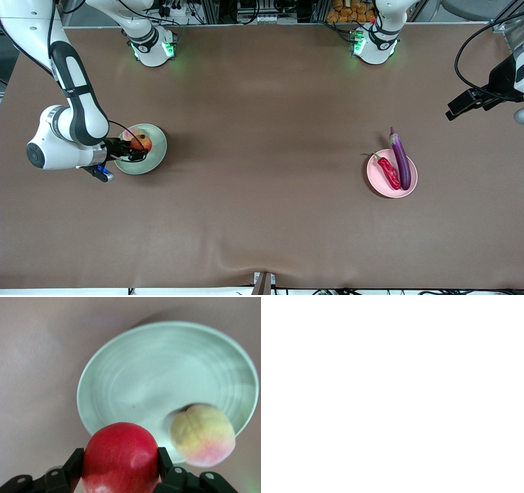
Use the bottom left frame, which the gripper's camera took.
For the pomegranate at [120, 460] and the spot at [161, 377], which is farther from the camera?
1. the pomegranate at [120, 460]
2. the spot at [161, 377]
2
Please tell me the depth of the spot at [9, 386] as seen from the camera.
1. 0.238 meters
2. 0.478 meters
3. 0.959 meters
1
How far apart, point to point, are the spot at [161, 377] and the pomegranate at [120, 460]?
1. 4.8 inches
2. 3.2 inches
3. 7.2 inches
1
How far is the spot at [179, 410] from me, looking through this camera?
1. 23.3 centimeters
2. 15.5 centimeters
1
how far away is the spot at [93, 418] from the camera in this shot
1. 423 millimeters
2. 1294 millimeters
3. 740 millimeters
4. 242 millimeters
4
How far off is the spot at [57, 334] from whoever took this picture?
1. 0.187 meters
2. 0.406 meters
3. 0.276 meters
1
